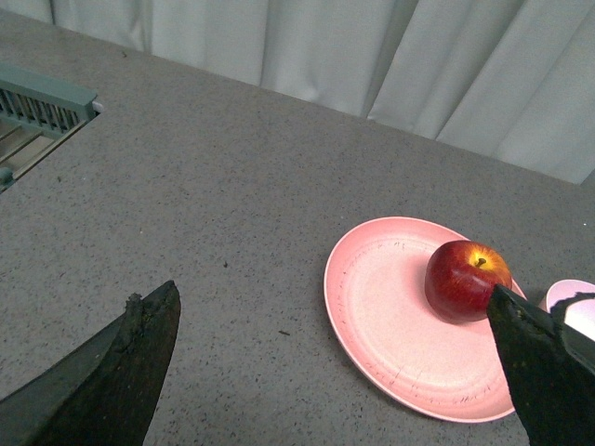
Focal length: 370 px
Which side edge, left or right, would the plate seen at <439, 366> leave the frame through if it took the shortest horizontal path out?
Right
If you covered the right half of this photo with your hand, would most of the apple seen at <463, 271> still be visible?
No
